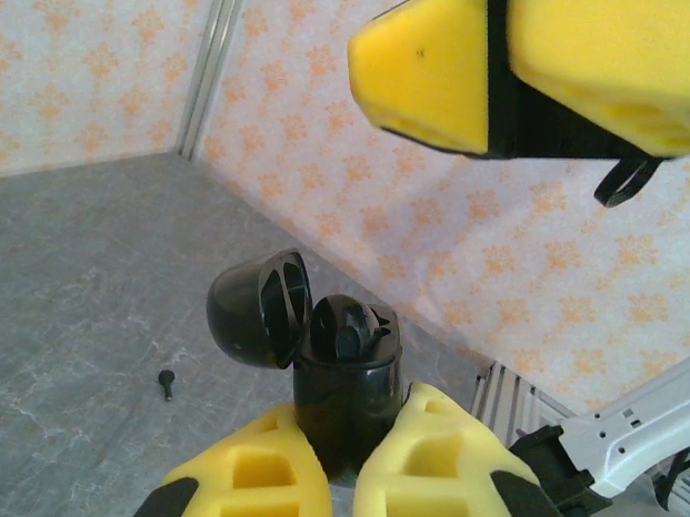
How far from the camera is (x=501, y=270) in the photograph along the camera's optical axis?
0.722 metres

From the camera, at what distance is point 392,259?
2.613 ft

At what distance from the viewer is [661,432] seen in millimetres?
368

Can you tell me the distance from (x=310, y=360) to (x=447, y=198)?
67.8 centimetres

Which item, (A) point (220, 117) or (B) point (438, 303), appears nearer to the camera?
(B) point (438, 303)

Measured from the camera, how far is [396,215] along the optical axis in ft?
2.520

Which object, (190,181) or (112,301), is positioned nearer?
(112,301)

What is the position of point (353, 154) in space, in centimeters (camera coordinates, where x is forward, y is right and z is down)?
(76.4, 1.5, -18.1)

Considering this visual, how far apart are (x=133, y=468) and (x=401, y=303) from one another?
1.761 feet

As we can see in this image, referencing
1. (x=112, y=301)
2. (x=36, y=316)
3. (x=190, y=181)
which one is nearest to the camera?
(x=36, y=316)

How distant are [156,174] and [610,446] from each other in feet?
2.466

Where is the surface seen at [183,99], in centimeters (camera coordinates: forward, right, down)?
(82.9, -30.8, -30.5)

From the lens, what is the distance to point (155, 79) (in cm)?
74.1

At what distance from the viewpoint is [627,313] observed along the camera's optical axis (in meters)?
0.663

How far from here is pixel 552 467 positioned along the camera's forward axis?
1.351 feet

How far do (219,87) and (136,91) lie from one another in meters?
0.161

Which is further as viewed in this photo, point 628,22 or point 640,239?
point 640,239

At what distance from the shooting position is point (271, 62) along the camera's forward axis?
770 mm

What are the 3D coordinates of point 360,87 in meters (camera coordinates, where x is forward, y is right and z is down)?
(0.119, 0.004, -0.047)

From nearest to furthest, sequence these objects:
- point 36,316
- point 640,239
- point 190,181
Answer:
point 36,316, point 640,239, point 190,181

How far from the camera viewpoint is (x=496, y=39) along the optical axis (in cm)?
14.1

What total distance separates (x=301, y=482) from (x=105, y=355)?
1.522 ft

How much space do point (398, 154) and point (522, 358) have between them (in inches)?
16.17
